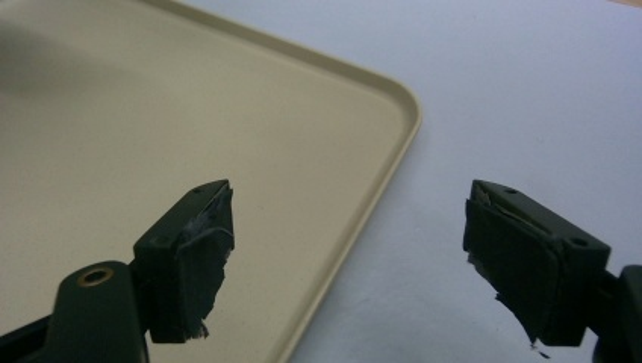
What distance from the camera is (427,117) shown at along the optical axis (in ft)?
0.74

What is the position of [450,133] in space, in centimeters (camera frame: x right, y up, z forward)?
(8.6, 3.1, 21.8)

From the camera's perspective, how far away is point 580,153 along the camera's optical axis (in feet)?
0.69

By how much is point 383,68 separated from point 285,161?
11.2cm

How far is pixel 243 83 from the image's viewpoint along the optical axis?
0.23m

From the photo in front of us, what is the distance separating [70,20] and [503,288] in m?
0.36

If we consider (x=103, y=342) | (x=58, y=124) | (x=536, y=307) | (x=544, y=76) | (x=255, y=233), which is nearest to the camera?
(x=103, y=342)

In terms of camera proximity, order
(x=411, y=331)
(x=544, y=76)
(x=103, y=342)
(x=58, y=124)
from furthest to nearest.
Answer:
1. (x=544, y=76)
2. (x=58, y=124)
3. (x=411, y=331)
4. (x=103, y=342)

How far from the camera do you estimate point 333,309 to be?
15.9cm

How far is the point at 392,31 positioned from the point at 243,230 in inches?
8.22

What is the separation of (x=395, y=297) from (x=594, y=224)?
0.12 m

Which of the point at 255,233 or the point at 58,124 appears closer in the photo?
the point at 255,233

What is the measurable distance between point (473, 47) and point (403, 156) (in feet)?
0.43

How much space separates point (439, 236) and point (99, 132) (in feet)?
0.72

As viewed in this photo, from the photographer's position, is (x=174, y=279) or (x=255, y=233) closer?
(x=174, y=279)

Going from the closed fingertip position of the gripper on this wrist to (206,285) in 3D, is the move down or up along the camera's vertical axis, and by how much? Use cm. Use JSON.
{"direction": "down", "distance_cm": 1.9}

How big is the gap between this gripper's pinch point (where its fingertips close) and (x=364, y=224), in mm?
62

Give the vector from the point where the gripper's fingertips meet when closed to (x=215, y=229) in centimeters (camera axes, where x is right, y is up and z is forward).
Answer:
(-3.5, -0.6, -2.9)

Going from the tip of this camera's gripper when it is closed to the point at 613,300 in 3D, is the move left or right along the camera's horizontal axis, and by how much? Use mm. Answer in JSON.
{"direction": "right", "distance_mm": 47}

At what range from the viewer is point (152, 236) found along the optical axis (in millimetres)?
69

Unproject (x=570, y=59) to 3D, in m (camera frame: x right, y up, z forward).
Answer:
(0.198, 0.096, 0.259)

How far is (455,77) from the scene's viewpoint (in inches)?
9.69

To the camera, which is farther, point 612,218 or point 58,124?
point 58,124

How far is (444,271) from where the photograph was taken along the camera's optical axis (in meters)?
0.17

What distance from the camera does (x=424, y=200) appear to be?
0.628 ft

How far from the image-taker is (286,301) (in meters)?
0.16

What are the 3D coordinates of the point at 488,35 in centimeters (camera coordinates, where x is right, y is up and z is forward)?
(14.1, 12.2, 27.4)
